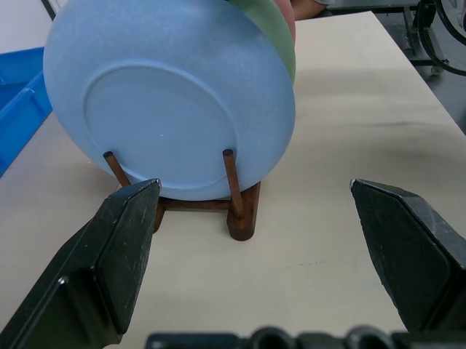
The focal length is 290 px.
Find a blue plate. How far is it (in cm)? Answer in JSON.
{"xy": [165, 83], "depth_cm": 17.9}
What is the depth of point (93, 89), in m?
0.191
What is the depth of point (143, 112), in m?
0.199
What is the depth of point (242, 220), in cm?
26.2
